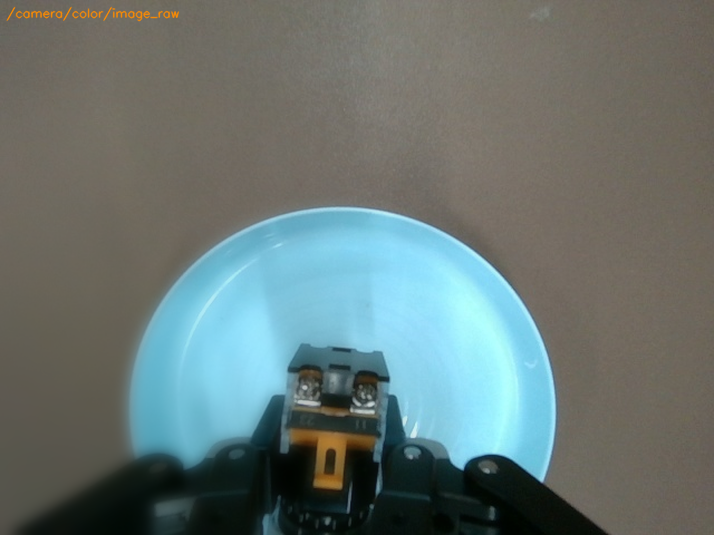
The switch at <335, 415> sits 113 millimetres from the camera.
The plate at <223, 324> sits 197 millimetres from the camera.
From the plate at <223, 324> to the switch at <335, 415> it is 101 millimetres.
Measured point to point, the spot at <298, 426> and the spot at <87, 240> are 150 millimetres apart.
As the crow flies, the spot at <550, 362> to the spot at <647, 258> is 66 millimetres.
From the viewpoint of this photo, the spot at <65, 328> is 203 millimetres away.
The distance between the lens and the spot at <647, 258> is 199 millimetres.
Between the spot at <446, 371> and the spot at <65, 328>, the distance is 180 millimetres.
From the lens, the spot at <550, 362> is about 204 millimetres away.
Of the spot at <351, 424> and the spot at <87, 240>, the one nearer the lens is the spot at <351, 424>.
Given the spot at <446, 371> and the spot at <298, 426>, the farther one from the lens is the spot at <446, 371>.
